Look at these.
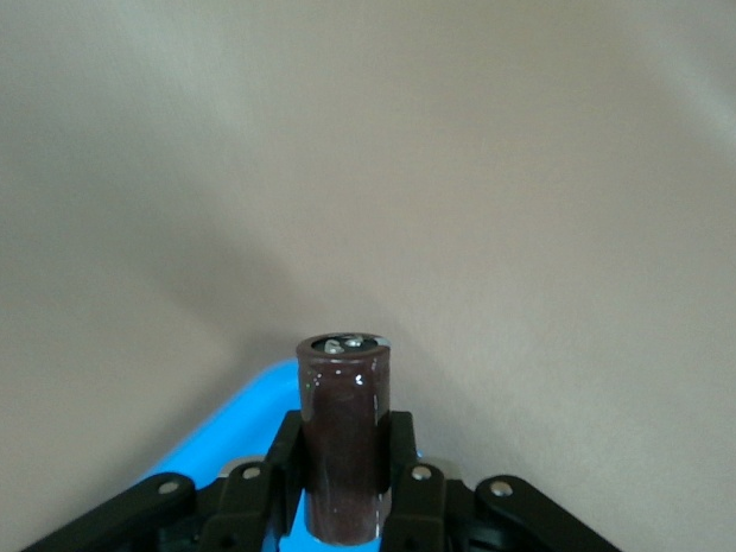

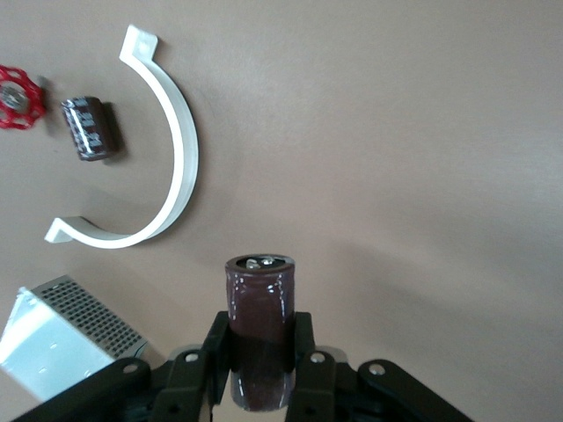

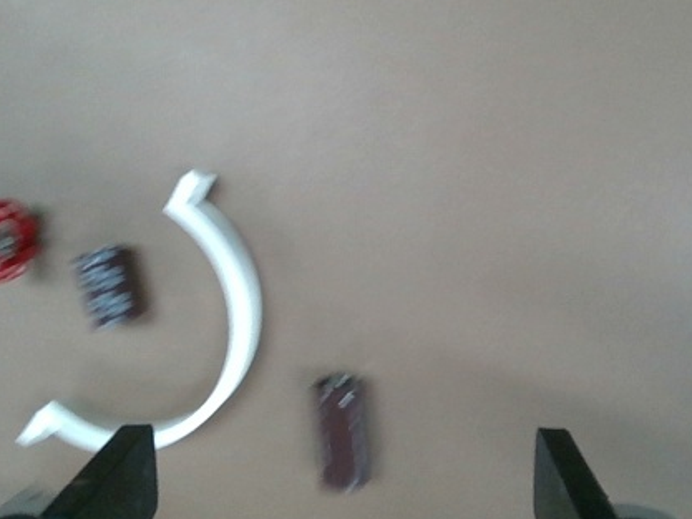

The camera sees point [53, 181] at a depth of 41.6 cm.
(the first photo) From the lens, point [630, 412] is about 29.5 cm away.
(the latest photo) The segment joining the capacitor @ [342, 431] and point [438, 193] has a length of 15.1 cm.
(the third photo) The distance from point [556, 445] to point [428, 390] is 25.6 cm.
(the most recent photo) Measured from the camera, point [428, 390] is 39.1 cm away.
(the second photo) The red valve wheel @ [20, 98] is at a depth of 27.8 cm.
